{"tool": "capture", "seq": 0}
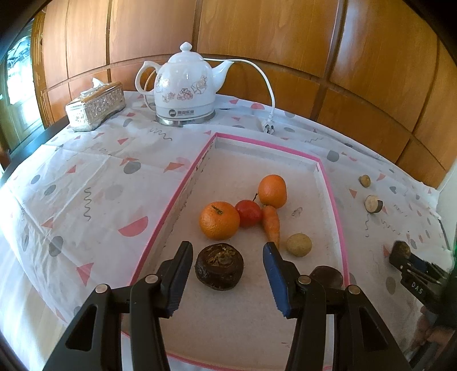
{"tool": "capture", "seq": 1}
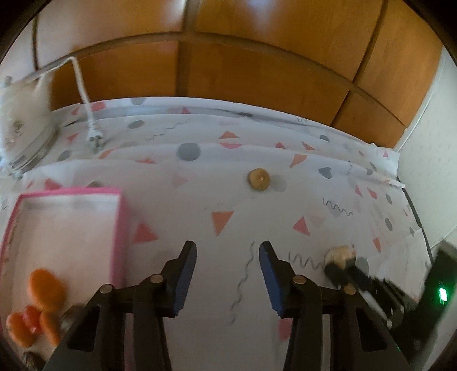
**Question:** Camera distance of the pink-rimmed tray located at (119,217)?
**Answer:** 13.1cm.

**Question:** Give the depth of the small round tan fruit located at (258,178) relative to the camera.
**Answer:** 21.4cm.

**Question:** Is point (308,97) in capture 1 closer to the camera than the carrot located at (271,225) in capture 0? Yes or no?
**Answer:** No.

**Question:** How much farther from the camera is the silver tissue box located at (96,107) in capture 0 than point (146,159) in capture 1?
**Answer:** 12.5cm.

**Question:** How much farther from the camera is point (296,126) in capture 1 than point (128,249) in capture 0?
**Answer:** 18.1cm.

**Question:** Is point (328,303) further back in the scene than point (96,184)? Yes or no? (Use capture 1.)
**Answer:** No.

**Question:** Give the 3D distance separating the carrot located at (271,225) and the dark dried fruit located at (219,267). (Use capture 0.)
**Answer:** 7.4cm.

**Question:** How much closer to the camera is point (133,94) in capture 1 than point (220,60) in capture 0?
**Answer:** 10.3cm.

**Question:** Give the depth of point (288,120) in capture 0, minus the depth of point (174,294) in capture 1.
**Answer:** 34.7cm.

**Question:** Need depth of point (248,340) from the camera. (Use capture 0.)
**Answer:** 11.1cm.

